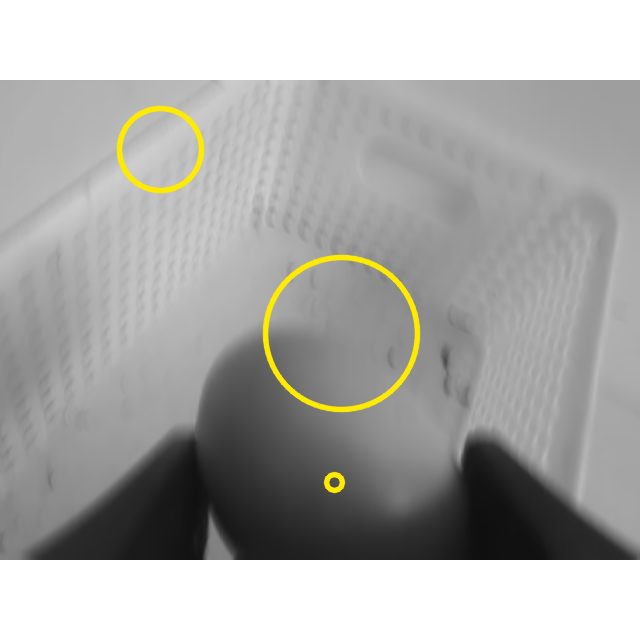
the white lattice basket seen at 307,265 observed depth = 292 mm.
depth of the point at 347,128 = 257 mm.
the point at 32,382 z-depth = 184 mm.
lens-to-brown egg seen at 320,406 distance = 100 mm.
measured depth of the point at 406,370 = 269 mm.
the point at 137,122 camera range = 181 mm.
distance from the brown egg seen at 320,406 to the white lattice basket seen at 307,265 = 195 mm.
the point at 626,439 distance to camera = 283 mm.
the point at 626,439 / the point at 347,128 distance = 182 mm.
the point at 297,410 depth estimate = 100 mm.
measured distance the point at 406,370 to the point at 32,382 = 146 mm.
